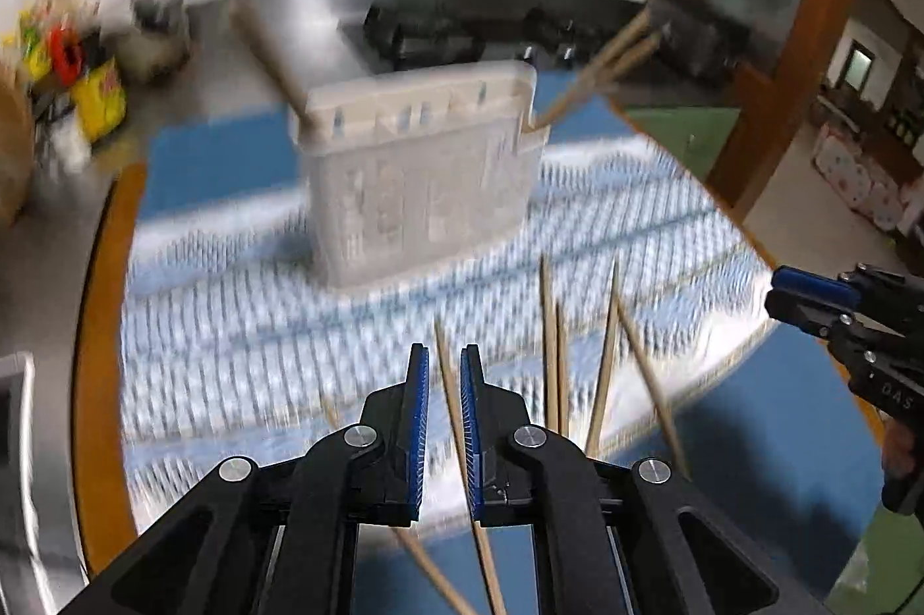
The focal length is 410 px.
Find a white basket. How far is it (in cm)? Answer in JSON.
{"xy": [419, 166], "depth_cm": 25.1}
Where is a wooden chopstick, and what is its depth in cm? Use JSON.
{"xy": [492, 573], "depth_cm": 19.2}
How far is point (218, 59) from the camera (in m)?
0.684
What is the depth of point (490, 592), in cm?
18.3
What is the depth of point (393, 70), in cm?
67.5
